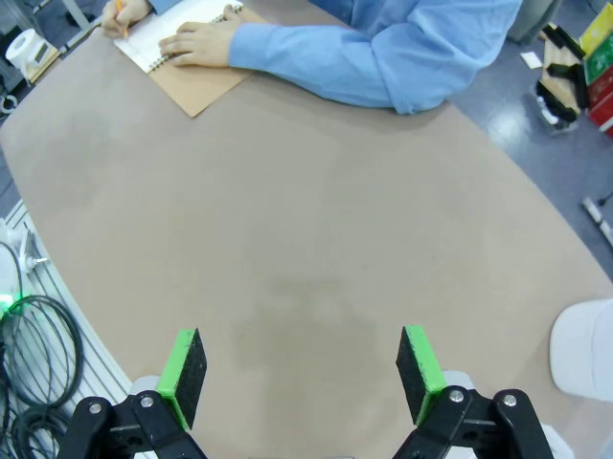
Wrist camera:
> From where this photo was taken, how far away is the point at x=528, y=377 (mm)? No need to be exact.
377 mm
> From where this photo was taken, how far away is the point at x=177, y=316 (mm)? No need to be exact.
404 mm
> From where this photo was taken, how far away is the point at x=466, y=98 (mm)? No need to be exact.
1478 mm
